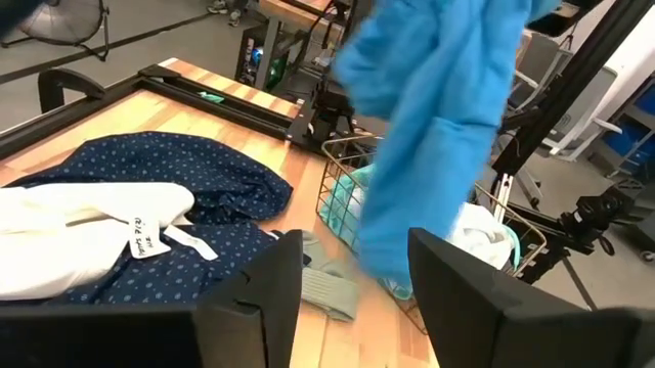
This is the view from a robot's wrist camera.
Need the left-right offset of the navy dotted cloth at (242, 193) wrt the fingertips. I need it in cm. Roughly is fine. Digits only. Use signs: + is right. -14
How far must the fingertips go to be at the white cloth at (64, 228)? I need it in cm. Roughly is fine. Digits only. 32
How far must you still advance to be level with the navy dotted cloth at (242, 193)? I need it in cm. Roughly is fine. Digits only. 37
